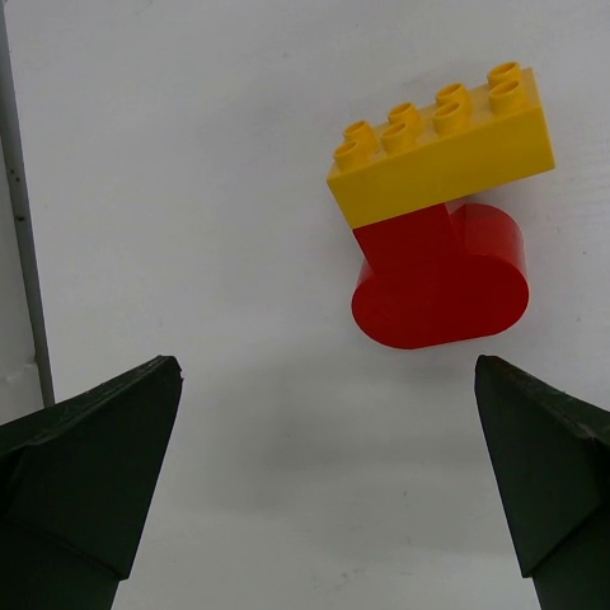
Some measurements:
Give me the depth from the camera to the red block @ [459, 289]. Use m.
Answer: Roughly 0.168m
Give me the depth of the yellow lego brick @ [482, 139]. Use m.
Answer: Roughly 0.134m
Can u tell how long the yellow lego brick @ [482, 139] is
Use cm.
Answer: Roughly 6.2cm
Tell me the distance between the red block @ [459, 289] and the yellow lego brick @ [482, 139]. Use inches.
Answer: Roughly 2.0in
